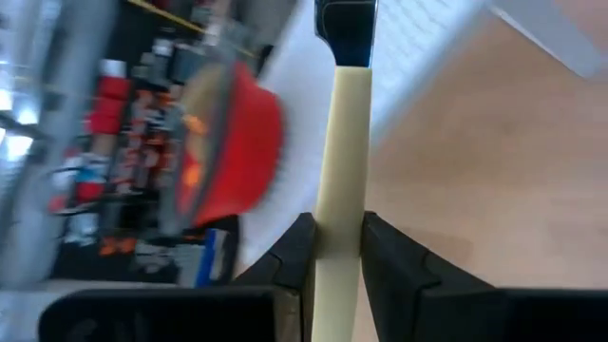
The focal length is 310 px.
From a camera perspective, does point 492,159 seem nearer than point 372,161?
Yes

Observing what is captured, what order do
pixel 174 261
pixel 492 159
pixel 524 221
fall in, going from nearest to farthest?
pixel 524 221 < pixel 492 159 < pixel 174 261

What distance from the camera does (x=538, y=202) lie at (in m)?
0.228

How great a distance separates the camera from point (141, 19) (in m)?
3.407

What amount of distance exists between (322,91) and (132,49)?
12.844 feet

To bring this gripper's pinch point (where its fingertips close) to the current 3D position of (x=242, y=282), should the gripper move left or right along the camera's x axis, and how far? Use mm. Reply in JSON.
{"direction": "left", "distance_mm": 23}

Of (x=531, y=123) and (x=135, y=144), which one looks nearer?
(x=531, y=123)

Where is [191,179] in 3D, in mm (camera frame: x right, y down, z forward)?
(-136, 8, 364)

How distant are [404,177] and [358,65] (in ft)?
0.906

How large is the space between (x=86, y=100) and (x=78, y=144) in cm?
49.1

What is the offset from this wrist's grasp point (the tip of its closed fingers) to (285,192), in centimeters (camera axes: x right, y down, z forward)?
(-2.9, 0.0, 17.6)

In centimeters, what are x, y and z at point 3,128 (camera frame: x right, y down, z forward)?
(-301.1, -43.3, 302.3)

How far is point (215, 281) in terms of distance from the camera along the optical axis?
2.326 ft

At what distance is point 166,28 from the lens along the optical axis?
11.542ft

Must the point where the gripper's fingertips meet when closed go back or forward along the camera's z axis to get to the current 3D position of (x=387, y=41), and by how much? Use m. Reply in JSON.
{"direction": "forward", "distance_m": 0.094}

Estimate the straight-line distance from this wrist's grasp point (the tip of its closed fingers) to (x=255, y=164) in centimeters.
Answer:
18.1

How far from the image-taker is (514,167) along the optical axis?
24.7 centimetres

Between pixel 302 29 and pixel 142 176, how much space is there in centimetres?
211.5

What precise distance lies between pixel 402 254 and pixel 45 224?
428.4 cm

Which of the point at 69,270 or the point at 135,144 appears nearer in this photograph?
the point at 135,144

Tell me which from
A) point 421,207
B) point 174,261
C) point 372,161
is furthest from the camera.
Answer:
point 174,261

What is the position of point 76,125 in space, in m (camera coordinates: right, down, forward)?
(-2.457, -0.497, 3.252)

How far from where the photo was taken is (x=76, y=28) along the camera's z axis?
320.4 cm

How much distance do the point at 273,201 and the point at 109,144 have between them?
6.985 feet

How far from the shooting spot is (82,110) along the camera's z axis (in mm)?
3261

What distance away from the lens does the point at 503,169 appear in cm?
25.5

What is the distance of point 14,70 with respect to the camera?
3.015 meters
